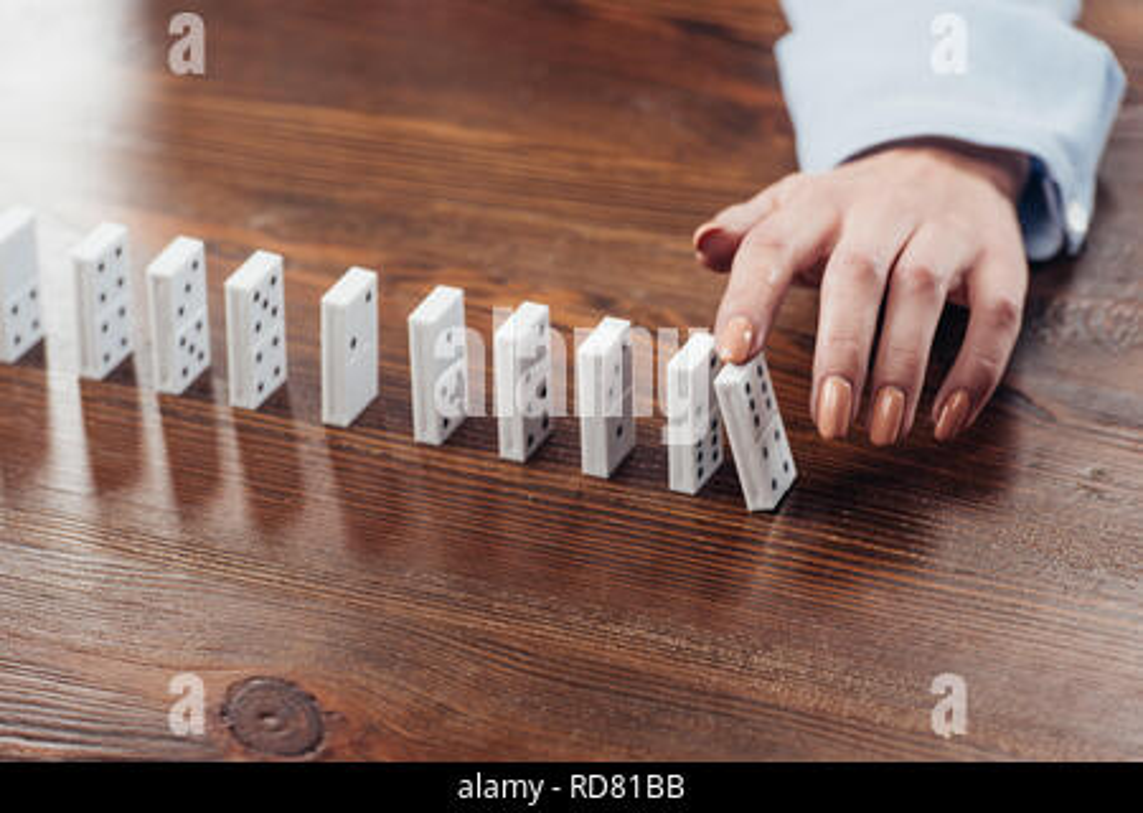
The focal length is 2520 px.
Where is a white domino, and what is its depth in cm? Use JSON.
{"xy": [605, 397], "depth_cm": 73.3}
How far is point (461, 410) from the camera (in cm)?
76.4
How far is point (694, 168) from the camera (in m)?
0.904
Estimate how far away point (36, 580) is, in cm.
69.0
